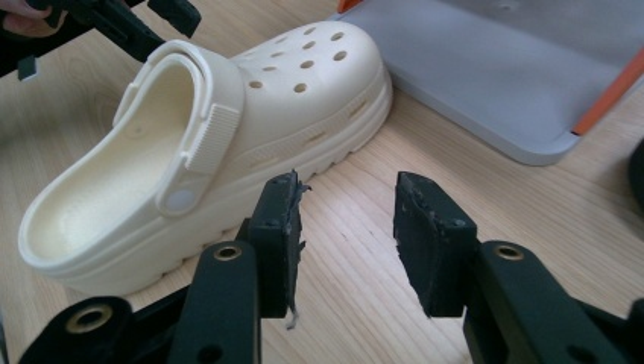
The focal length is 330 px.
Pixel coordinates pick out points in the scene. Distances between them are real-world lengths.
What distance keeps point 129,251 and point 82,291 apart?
0.159 feet

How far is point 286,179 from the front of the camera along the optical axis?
0.100 meters

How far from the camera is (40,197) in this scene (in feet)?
0.668

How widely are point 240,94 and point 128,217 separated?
9.0 cm

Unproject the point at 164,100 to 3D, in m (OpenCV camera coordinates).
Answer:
(-0.101, -0.052, 0.212)

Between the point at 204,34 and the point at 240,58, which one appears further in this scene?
the point at 204,34

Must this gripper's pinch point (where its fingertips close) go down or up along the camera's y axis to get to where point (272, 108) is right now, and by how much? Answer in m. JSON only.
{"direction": "up", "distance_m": 0.048}

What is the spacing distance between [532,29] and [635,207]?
16.6 cm

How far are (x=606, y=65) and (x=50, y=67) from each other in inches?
22.02

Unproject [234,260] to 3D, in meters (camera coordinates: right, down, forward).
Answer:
(-0.018, 0.016, 0.068)

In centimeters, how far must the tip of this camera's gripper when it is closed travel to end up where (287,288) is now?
4.3

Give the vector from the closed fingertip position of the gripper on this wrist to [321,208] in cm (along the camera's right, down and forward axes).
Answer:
(-0.9, 1.2, 11.3)

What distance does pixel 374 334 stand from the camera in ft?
0.583

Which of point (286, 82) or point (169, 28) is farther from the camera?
point (169, 28)

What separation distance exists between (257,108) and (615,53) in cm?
26.7

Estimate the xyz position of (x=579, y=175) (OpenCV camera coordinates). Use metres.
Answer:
(0.163, -0.004, 0.206)

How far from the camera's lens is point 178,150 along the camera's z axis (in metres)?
0.169

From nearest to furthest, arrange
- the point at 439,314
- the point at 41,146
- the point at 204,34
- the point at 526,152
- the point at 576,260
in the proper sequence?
1. the point at 439,314
2. the point at 576,260
3. the point at 526,152
4. the point at 41,146
5. the point at 204,34

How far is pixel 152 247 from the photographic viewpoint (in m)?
0.194

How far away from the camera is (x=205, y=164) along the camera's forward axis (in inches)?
6.79

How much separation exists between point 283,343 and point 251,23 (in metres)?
0.333

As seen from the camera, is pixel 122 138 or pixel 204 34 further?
pixel 204 34

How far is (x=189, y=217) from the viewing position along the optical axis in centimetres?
19.5

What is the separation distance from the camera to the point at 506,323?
0.185 feet

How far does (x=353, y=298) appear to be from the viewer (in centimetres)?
19.0

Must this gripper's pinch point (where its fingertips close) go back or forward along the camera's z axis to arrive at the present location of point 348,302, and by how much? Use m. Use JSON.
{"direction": "forward", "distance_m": 0.077}

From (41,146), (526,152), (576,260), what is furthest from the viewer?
(41,146)
